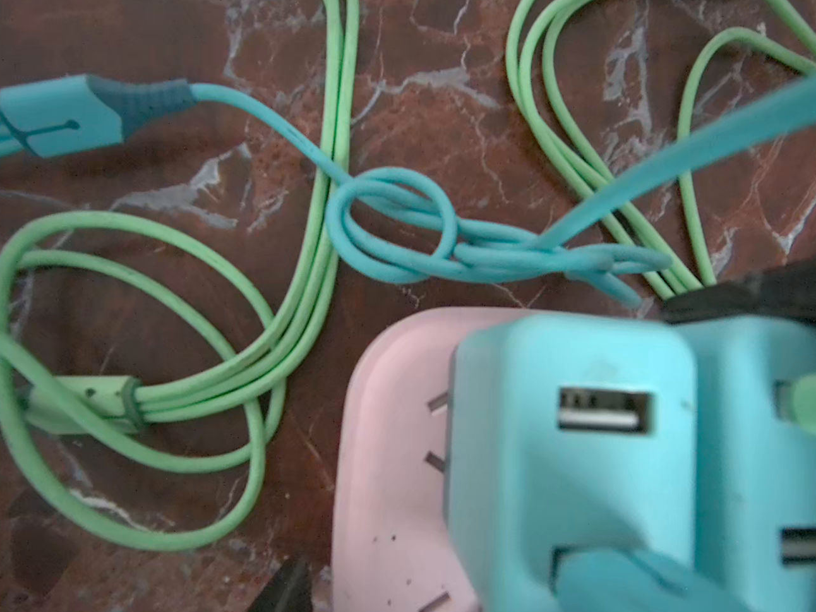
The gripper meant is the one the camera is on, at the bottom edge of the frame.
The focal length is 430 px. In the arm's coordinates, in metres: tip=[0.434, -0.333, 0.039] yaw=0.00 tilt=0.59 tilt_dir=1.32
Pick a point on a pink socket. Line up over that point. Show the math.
Pink socket: pixel (396, 555)
Going straight down, the gripper lands at: (419, 587)
Gap right in the image: about -0.006 m
Gap up in the image: about 0.008 m
Image right, in the arm's axes = (cos(yaw), sin(yaw)) = (cos(0.00), sin(0.00)) = (1.000, 0.000)
Image up, in the arm's axes = (-sin(yaw), cos(yaw)) = (0.000, 1.000)
Move = gap right * image right + gap up * image up = -0.006 * (1.000, 0.000) + 0.008 * (0.000, 1.000) = (-0.006, 0.008) m
Target = tip + move = (0.434, -0.333) + (-0.006, 0.008) = (0.428, -0.325) m
Distance to move = sqrt((-0.006)^2 + 0.008^2) = 0.010 m
Already lined up (within 0.02 m)? 0.010 < 0.02, so yes
